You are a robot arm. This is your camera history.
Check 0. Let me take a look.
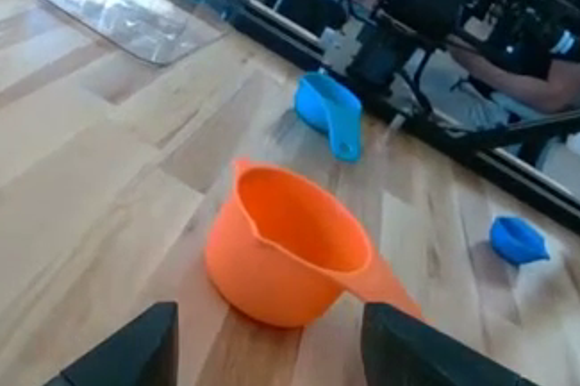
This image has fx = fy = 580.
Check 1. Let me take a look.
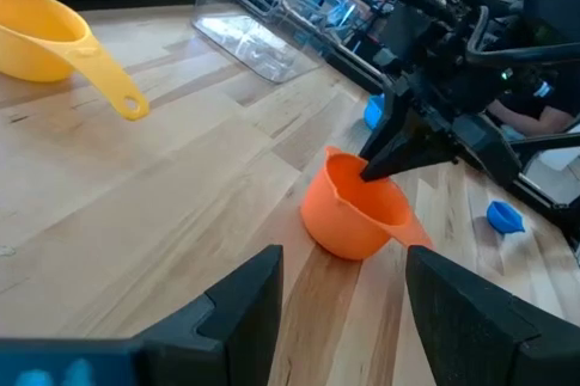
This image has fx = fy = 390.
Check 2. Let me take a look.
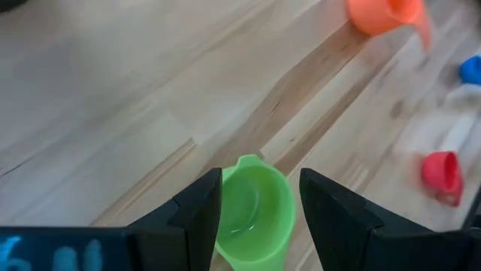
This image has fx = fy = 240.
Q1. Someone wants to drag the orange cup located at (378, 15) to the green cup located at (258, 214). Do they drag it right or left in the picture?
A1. left

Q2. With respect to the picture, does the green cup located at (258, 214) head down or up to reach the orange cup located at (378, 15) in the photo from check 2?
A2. up

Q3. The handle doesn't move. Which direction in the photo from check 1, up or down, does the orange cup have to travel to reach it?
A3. up

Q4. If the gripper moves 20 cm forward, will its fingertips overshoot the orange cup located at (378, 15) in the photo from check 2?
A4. nope

